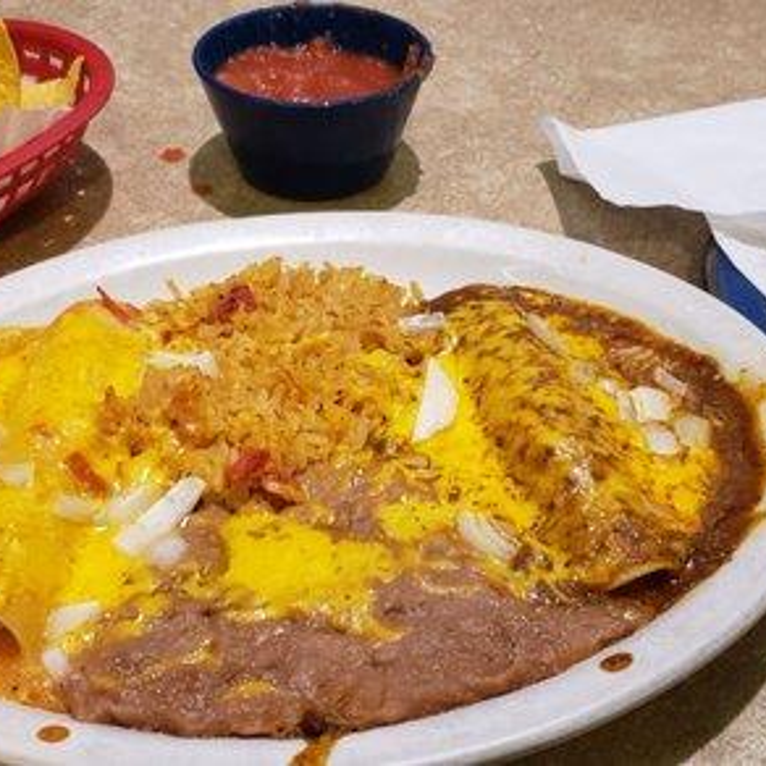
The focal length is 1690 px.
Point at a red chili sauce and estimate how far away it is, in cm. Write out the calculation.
Location: (308, 72)
Endpoints: (219, 69), (405, 74)
Apparent size = sqrt((405 - 219)^2 + (74 - 69)^2) = 186 px
Real size: about 7.2 cm
Depth = focal length * real size / apparent size = 1690 * 7.2 / 186 = 65.4 cm
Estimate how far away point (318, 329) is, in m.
0.526
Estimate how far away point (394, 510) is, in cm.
47.1
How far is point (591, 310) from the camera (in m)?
0.550
